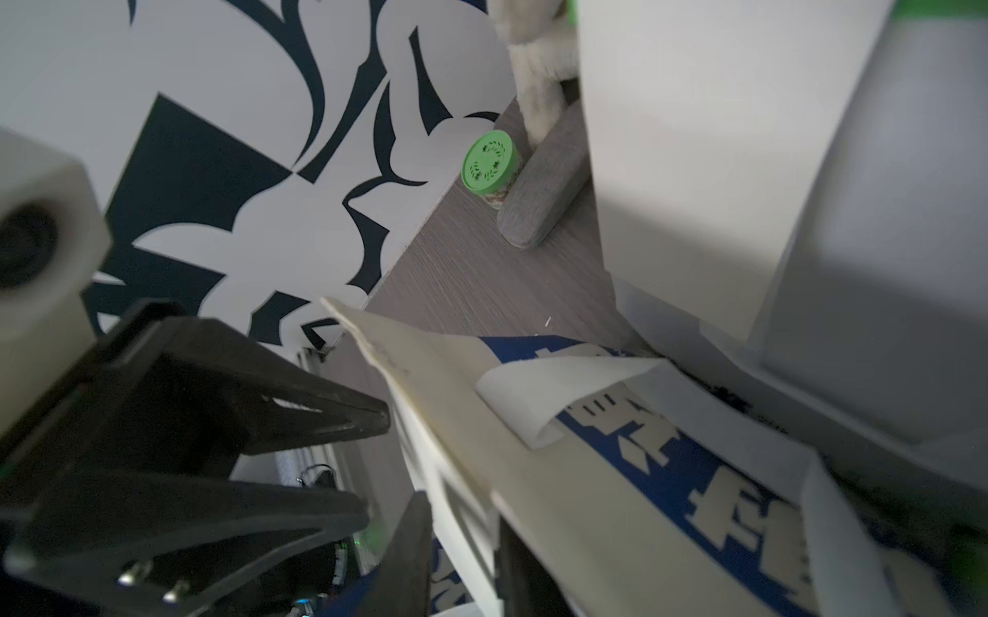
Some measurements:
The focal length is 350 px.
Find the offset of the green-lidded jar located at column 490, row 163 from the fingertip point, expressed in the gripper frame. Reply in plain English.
You'd move 1 cm right, 5 cm up and 34 cm forward.
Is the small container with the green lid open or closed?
Closed, with its lid on
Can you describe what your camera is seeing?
My dark gripper fingers are near a cream, blue-patterned piece of card or packaging with white strips, with a green-lidded container and a grey rounded object on a wood-look surface beyond, next to a wall with a bold black-and-white design.
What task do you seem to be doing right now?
Apparently handling a piece of card or packaging
